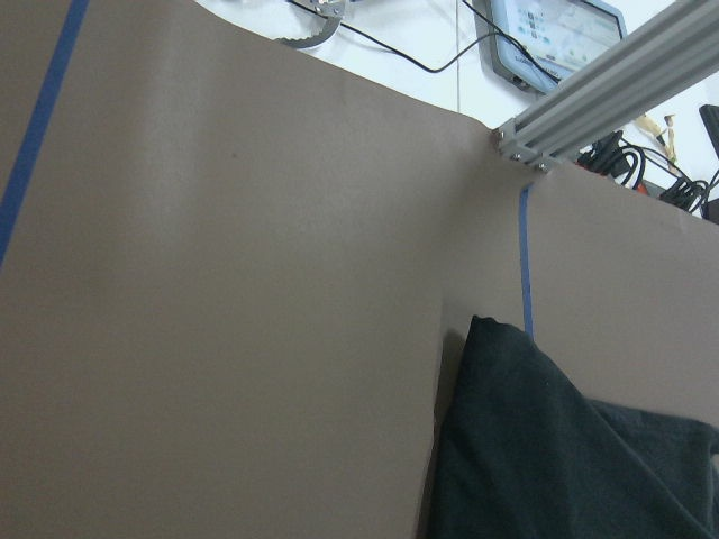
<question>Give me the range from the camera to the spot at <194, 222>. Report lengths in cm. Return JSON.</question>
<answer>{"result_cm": 34.8}</answer>
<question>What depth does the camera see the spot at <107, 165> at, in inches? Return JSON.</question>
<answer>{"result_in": 13.0}</answer>
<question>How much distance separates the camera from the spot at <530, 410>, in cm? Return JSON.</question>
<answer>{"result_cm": 42.3}</answer>
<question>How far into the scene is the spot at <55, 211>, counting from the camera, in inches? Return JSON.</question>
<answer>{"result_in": 12.2}</answer>
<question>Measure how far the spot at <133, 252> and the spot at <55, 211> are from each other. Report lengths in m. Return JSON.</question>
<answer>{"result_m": 0.049}</answer>
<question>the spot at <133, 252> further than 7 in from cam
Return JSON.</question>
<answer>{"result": true}</answer>
